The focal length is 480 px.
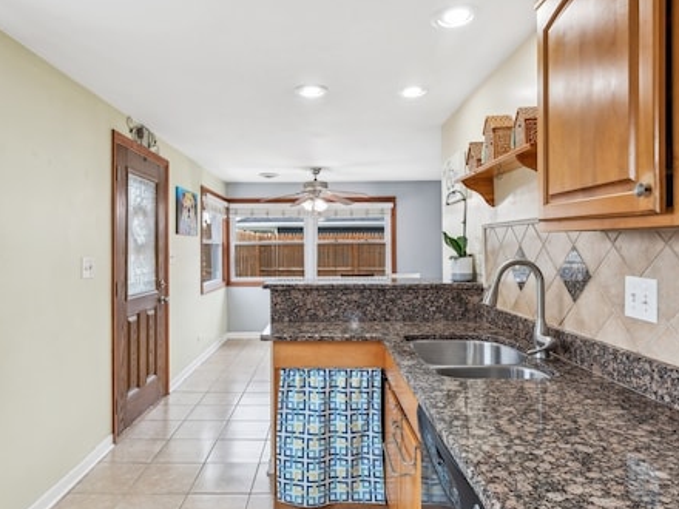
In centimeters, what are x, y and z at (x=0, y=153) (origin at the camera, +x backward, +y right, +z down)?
(-200, -147, -44)

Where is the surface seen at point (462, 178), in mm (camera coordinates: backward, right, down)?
(-2408, 608, -381)

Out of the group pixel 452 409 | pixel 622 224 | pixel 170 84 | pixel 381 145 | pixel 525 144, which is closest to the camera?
pixel 622 224

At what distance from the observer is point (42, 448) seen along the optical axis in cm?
230

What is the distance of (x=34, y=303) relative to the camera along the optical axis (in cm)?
224

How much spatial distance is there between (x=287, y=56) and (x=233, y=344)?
14.9 ft

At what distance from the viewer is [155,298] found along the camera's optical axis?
3.83m

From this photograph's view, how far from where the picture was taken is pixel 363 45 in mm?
2185

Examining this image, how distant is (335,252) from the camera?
22.3 ft

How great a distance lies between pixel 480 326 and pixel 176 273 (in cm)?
299

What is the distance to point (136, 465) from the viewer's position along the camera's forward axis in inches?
110

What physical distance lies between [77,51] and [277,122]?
1524 mm

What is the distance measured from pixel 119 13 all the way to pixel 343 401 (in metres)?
1.89

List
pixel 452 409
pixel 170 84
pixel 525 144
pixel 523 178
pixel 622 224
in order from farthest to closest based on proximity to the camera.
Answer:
pixel 170 84, pixel 523 178, pixel 525 144, pixel 452 409, pixel 622 224

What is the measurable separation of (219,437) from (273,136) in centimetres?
235

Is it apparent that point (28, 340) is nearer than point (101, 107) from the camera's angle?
Yes

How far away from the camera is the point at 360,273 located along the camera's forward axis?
6762mm

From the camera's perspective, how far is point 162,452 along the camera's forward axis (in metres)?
2.97

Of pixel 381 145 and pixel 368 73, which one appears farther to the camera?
pixel 381 145

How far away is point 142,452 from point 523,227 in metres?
2.61

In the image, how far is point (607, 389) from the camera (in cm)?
141

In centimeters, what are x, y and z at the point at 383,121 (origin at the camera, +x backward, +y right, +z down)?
(-353, 32, -98)

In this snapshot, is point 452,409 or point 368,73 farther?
point 368,73
